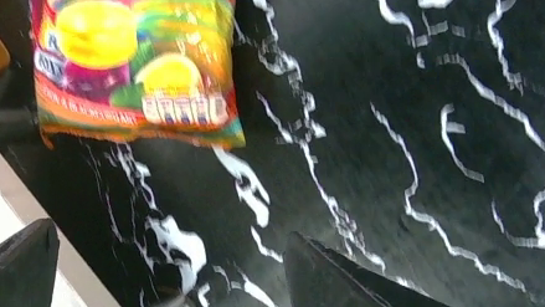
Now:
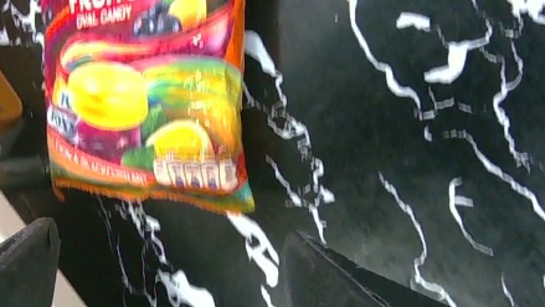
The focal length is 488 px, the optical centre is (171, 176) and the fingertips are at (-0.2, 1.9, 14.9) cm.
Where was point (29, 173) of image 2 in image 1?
[17, 124]
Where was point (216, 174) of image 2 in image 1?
[206, 108]
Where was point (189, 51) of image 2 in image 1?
out of view
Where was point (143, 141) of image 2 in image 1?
[132, 77]
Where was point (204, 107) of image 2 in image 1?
[194, 40]
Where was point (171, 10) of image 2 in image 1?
out of view
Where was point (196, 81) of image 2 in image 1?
[186, 12]
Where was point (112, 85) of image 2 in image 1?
[100, 21]
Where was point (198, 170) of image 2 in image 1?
[187, 105]
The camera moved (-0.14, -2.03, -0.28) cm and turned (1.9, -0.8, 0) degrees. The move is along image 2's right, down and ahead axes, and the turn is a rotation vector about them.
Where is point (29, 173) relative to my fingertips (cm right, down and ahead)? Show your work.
Match in image 1: (17, 124)
Lens distortion: small
Without the rotation = (17, 124) rotated by (-1.9, 0.8, 0) degrees = (25, 141)
Disparity in y = 141 - 173 = -32 px
Pixels from centre = 141 - 176 = -35 px
Depth = (focal length * move down - pixels from centre * move ahead) / disparity = (488 * (-2.03) - (-35) * (-0.28)) / (-32) = (-990.64 - 9.8) / (-32) = -1000.44 / (-32) = 31.3 cm
Right of the camera = (x - centre x) * depth / focal length = (29 - 171) * 31.3 / 488 = -9.1 cm
Down from the camera = (y - centre y) * depth / focal length = (173 - 176) * 31.3 / 488 = -0.2 cm
From the fingertips = (right, down, depth) - fingertips = (-9.1, -0.2, 31.3) - (-0.2, 1.9, 14.9) = (-8.9, -2.1, 16.4) cm
Would the fingertips close on that exact spot? no
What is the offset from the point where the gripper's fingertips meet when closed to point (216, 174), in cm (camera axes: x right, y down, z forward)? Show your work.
Match in image 1: (206, 108)
Lens distortion: small
Without the rotation = (206, 108) rotated by (-1.9, 0.8, 0) degrees = (213, 124)
Disparity in y = 124 - 174 = -50 px
Pixels from centre = 124 - 176 = -52 px
Depth = (focal length * move down - pixels from centre * move ahead) / disparity = (488 * (-2.03) - (-52) * (-0.28)) / (-50) = (-990.64 - 14.56) / (-50) = -1005.2 / (-50) = 20.1 cm
Right of the camera = (x - centre x) * depth / focal length = (216 - 171) * 20.1 / 488 = 1.9 cm
Down from the camera = (y - centre y) * depth / focal length = (174 - 176) * 20.1 / 488 = -0.1 cm
From the fingertips = (right, down, depth) - fingertips = (1.9, -0.1, 20.1) - (-0.2, 1.9, 14.9) = (2.1, -2.0, 5.2) cm
Would the fingertips close on that exact spot? no
